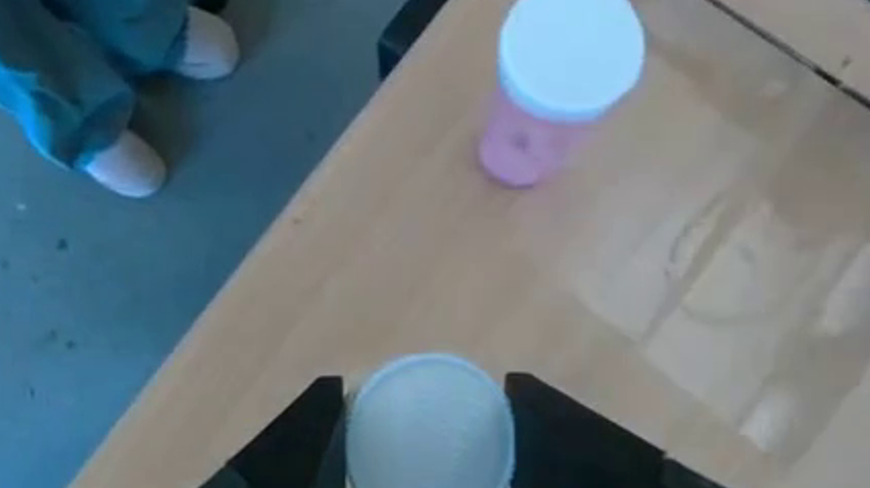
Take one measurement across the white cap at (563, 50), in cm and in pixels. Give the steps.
Physical span ≈ 2.6 cm
Edges: (499, 50), (644, 50)
Span in the image = 644 - 499 = 145 px
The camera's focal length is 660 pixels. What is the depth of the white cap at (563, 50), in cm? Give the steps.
Distance = focal length × physical span / span in the image = 660 × 2.6 / 145 = 11.8 cm
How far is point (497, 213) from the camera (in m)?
0.176
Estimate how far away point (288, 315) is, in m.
0.175
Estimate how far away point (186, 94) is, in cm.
115.2
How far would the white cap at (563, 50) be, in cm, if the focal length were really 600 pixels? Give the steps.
Distance = focal length × physical span / span in the image = 600 × 2.6 / 145 = 10.8 cm
